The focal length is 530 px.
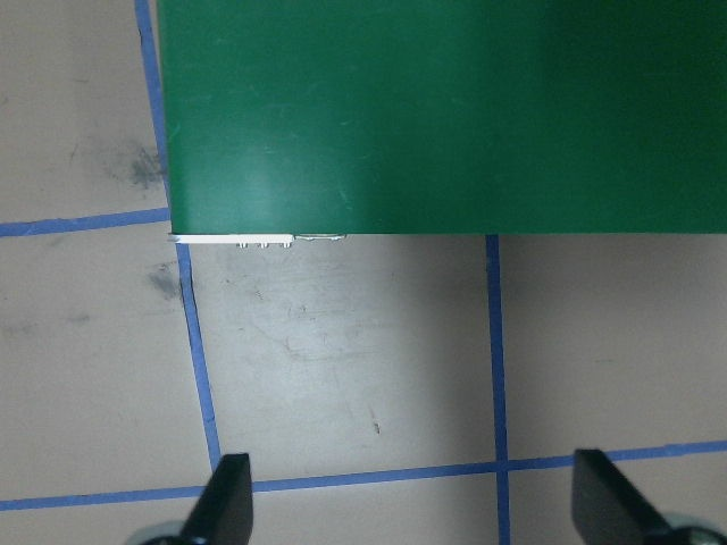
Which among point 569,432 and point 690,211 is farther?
point 569,432

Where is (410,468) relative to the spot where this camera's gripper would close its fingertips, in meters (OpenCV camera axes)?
(0.024, 0.109, 0.287)

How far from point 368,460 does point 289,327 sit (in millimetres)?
134

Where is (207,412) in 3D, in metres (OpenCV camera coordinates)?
(-0.134, 0.118, 0.437)

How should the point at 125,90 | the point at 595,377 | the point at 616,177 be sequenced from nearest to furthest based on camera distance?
the point at 616,177
the point at 125,90
the point at 595,377

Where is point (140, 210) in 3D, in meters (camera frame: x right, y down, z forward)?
(-0.176, -0.047, 0.405)

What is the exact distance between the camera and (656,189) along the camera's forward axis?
1.081 feet

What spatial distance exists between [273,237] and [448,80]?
0.145m

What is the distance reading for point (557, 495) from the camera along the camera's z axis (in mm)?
453

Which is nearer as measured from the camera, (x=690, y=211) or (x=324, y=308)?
(x=690, y=211)

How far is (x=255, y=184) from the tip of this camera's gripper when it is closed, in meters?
0.218

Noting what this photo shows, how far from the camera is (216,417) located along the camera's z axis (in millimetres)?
438

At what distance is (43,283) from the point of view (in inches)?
16.37

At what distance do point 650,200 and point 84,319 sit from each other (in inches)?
16.68

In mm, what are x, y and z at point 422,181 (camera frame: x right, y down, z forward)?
(33, -57, 328)

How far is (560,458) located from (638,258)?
0.588 feet

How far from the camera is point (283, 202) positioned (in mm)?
330

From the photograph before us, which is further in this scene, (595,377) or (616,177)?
(595,377)

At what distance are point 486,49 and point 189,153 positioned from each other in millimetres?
192

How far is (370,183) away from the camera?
328 mm

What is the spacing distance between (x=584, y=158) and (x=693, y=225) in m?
0.083

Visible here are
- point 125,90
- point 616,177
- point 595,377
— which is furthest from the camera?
point 595,377

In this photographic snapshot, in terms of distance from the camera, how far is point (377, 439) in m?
0.442

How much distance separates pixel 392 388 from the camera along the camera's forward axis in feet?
1.422

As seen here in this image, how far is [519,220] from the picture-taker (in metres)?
0.332

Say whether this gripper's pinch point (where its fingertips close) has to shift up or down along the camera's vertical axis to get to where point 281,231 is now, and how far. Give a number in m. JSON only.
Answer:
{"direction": "up", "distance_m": 0.084}

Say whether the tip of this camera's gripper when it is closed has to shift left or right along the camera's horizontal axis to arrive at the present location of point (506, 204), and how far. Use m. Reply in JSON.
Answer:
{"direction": "right", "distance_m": 0.074}
